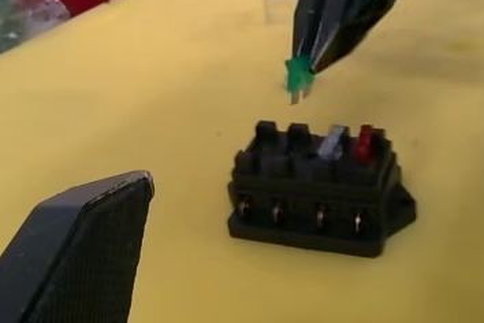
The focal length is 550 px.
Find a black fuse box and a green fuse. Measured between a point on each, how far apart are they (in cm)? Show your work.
Black fuse box: at (313, 192), depth ≈ 21.1 cm
Green fuse: at (301, 78), depth ≈ 20.7 cm
Offset across the image ≈ 4.4 cm
Depth offset = 21.1 - 20.7 = 0.4 cm
Straight-line distance = √(offset across the image² + depth offset²) = √(4.4² + 0.4²) = 4.4 cm
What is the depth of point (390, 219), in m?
0.210
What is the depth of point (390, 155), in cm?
21.7
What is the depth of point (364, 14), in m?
0.208
